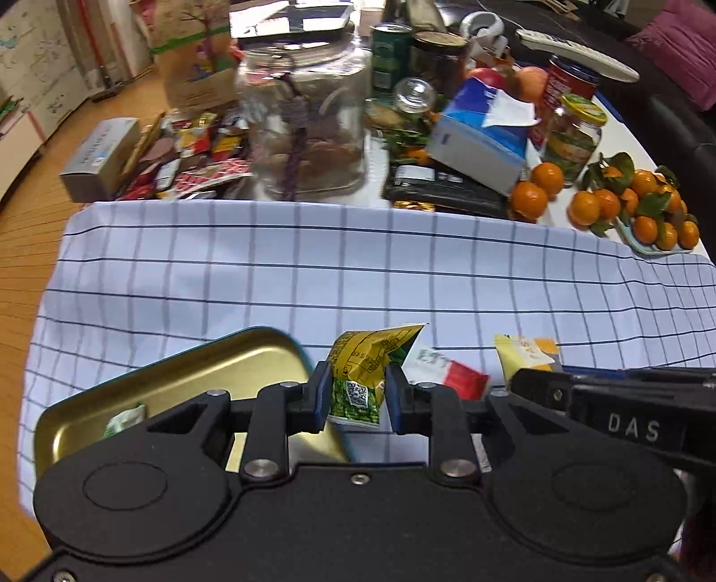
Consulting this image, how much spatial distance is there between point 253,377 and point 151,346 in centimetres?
11.4

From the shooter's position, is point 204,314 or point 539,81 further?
point 539,81

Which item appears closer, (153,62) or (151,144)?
(151,144)

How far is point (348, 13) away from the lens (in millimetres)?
214

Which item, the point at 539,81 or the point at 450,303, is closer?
the point at 450,303

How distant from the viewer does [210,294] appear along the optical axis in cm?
28.6

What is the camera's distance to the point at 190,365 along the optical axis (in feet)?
0.83

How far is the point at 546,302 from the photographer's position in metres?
0.30

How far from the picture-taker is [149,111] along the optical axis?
115.9cm

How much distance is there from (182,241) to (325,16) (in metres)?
0.24

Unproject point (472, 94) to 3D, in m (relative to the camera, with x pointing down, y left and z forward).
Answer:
(-0.236, -0.133, 0.334)

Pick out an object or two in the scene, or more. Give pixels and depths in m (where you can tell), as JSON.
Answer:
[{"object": "gold metal tray", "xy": [188, 381], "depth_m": 0.258}, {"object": "big glass jar", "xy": [308, 120]}, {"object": "blue tissue box", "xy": [483, 134], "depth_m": 0.293}, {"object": "checked cloth", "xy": [313, 277], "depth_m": 0.299}, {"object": "small green packet", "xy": [125, 418], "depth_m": 0.215}]

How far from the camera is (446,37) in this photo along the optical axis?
0.37 meters

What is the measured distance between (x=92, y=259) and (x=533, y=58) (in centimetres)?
102.5

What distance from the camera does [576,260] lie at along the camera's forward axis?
314 millimetres

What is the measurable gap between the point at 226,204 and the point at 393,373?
24.0 centimetres

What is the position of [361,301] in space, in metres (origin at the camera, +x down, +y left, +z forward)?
(0.008, 0.000, 0.297)

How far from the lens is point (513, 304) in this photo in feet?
0.98
